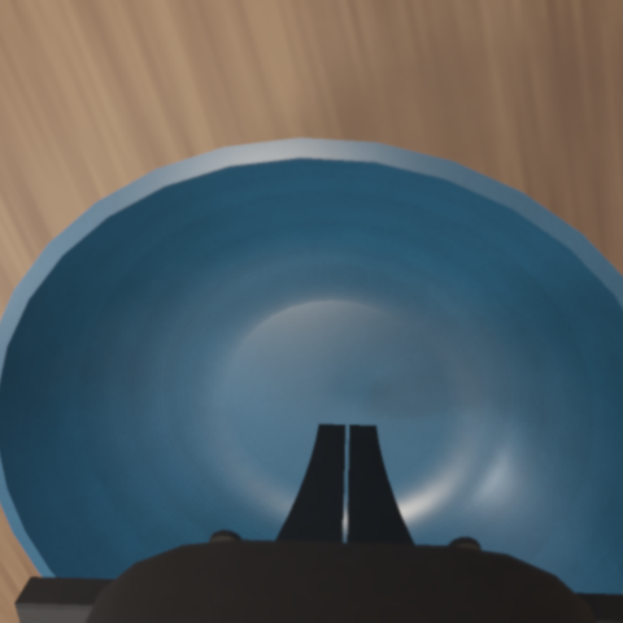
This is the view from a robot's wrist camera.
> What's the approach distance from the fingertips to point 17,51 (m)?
0.019 meters
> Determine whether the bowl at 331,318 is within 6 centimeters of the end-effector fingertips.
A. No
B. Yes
B. Yes
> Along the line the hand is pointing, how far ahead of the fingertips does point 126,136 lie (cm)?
1.8 centimeters
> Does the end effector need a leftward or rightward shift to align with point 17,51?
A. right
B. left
B. left
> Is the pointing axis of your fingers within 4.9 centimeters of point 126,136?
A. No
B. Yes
A. No
